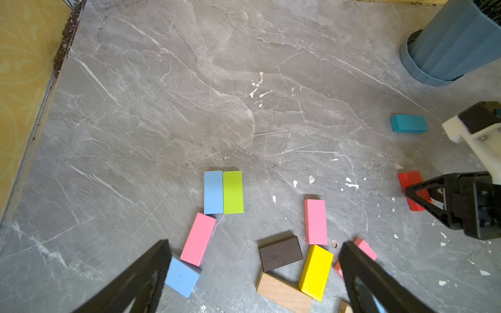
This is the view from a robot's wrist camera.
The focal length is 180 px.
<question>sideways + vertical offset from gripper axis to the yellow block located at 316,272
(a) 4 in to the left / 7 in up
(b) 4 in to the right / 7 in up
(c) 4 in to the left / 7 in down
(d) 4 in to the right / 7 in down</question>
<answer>(d) 4 in to the right / 7 in down</answer>
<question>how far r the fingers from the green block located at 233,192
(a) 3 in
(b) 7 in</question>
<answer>(b) 7 in</answer>
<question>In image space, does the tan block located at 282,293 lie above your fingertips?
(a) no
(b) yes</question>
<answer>(a) no</answer>
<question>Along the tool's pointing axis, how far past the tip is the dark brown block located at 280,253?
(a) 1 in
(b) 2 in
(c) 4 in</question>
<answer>(c) 4 in</answer>
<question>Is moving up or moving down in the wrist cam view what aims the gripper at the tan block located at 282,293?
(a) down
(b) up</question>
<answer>(a) down</answer>
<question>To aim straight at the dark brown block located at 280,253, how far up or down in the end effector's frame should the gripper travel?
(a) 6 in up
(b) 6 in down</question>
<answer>(b) 6 in down</answer>
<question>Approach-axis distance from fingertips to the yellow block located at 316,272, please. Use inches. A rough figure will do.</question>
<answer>3 in</answer>
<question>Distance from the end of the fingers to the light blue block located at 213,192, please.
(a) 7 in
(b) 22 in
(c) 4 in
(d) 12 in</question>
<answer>(a) 7 in</answer>
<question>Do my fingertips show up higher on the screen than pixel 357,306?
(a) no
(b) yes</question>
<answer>(b) yes</answer>
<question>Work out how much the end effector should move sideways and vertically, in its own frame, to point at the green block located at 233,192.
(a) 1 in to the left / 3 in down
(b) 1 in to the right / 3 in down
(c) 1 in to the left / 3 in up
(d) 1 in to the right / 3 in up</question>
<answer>(a) 1 in to the left / 3 in down</answer>
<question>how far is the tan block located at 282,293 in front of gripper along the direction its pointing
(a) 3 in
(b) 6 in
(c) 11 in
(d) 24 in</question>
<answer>(a) 3 in</answer>
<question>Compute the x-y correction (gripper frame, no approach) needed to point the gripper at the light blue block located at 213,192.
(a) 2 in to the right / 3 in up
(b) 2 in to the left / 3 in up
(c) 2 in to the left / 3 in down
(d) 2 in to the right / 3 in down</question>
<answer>(c) 2 in to the left / 3 in down</answer>
